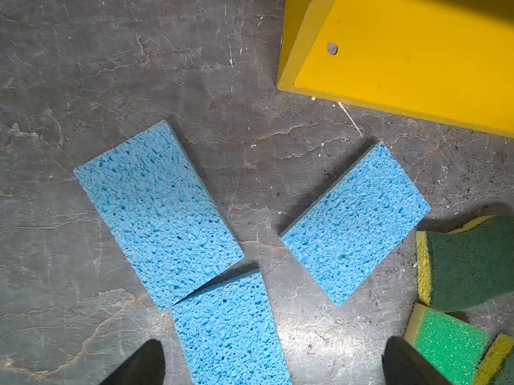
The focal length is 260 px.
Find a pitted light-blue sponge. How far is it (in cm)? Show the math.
Pixel: (141, 183)
Edge pixels: (119, 145), (203, 283)
Apparent size = √((203 - 119)² + (283 - 145)²) = 162 px
True size ≈ 11.7 cm
Distance = focal length × true size / apparent size = 260 × 11.7 / 162 = 18.8 cm
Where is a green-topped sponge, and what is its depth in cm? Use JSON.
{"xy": [477, 261], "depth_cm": 23.3}
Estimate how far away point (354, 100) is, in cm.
23.0
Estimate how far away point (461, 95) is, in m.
0.246
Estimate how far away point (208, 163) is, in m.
0.219
